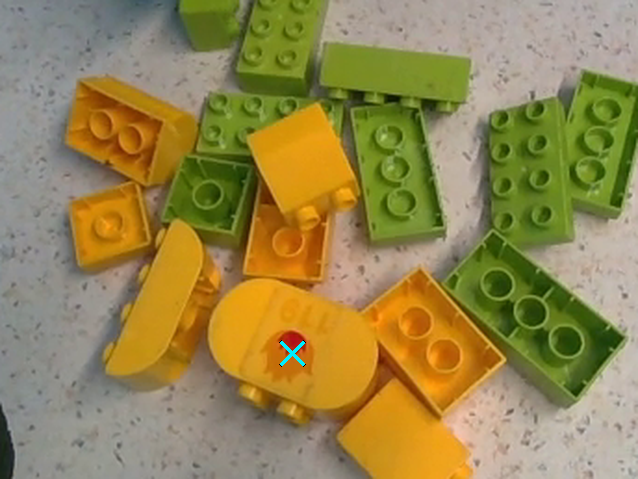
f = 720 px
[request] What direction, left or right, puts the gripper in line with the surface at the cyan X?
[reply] left
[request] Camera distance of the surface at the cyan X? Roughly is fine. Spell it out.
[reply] twenty-six centimetres
